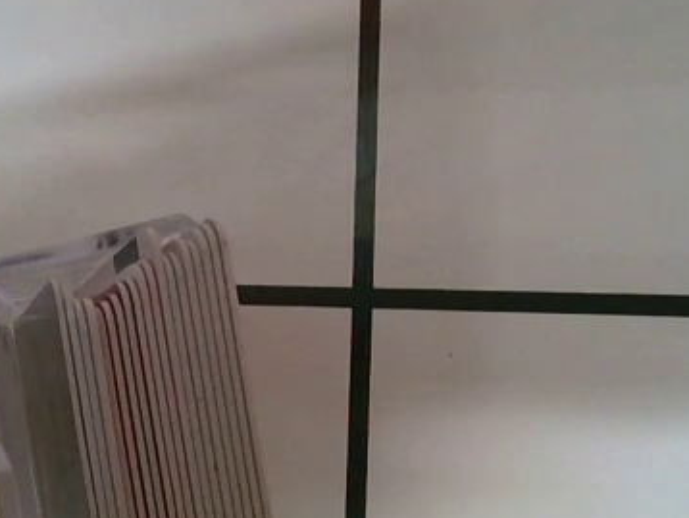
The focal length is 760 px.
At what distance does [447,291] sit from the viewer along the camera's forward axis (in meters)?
0.148

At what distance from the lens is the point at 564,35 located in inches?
5.95

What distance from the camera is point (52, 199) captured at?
6.04 inches

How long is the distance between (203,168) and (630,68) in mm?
82

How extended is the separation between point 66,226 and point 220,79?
43mm

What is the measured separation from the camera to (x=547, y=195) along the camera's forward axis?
5.86 inches

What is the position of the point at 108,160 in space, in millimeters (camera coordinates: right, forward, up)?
(-48, 154, 20)

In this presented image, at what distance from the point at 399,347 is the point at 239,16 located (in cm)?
7.3

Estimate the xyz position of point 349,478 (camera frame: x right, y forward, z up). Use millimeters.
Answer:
(1, 146, -43)

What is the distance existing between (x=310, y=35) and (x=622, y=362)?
3.38 inches

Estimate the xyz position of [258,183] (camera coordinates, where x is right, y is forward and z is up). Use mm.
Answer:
(-17, 152, 15)

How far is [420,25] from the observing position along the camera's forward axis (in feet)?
0.501

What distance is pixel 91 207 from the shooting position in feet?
0.502

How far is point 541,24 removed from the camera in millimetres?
152

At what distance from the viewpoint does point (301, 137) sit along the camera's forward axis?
0.499ft

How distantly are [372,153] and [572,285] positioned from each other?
4.5cm

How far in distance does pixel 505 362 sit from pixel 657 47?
0.210 ft

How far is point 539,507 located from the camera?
5.66 inches
